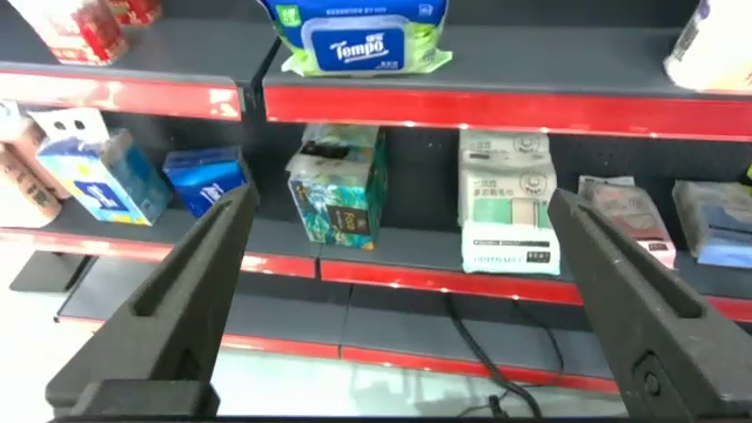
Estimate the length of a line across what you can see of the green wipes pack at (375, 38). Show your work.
Real size ≈ 15.6 cm
Endpoints: (281, 38), (438, 38)
Size in the image = 438 - 281 = 157 px
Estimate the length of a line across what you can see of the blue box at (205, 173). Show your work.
Real size ≈ 12.9 cm
Endpoints: (176, 188), (241, 156)
Size in the image = √((241 - 176)² + (188 - 156)²) = 72 px
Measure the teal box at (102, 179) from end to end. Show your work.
Real size ≈ 14.6 cm
Endpoints: (80, 202), (136, 146)
Size in the image = √((136 - 80)² + (202 - 146)²) = 79 px
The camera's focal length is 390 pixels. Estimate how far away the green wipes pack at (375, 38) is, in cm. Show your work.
Depth = focal length · real size / size in the image = 390 · 15.6 / 157 = 38.8 cm
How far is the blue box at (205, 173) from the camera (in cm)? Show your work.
Depth = focal length · real size / size in the image = 390 · 12.9 / 72 = 69.9 cm
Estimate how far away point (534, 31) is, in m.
0.463
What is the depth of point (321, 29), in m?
0.362
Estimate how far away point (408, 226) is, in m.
0.745
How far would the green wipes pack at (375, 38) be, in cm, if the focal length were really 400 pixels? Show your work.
Depth = focal length · real size / size in the image = 400 · 15.6 / 157 = 39.7 cm
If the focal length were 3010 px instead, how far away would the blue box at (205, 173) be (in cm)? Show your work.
Depth = focal length · real size / size in the image = 3010 · 12.9 / 72 = 539.3 cm
